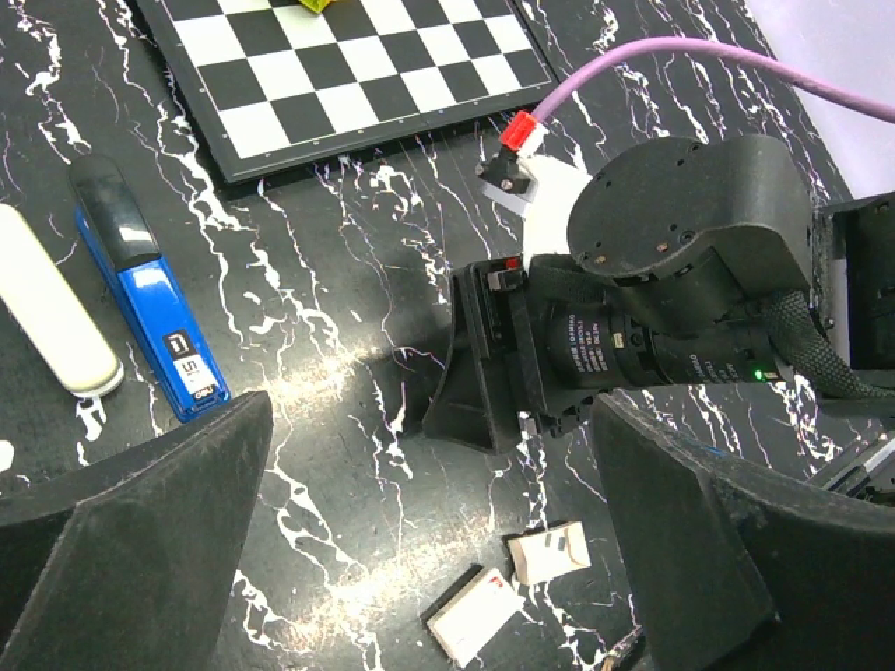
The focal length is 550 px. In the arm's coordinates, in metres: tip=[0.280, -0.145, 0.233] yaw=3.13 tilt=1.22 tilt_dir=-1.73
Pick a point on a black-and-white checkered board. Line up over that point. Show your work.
Black-and-white checkered board: pixel (287, 87)
Going straight down, the gripper lands at: (298, 470)
Error right in the image ≈ -0.036 m
Error up in the image ≈ 0.260 m
Image right, in the arm's axes = (cos(yaw), sin(yaw)) = (cos(3.13), sin(3.13)) = (-1.000, 0.012)
Image up, in the arm's axes = (-sin(yaw), cos(yaw)) = (-0.012, -1.000)
Move = error right × image right + error up × image up = -0.036 × (-1.000, 0.012) + 0.260 × (-0.012, -1.000) = (0.033, -0.260) m
New position = tip + move = (0.280, -0.145) + (0.033, -0.260) = (0.313, -0.405) m
Length of the move = √(0.033² + (-0.260)²) = 0.262 m
Lined up already (within 0.02 m)? 0.262 ≥ 0.02, so no
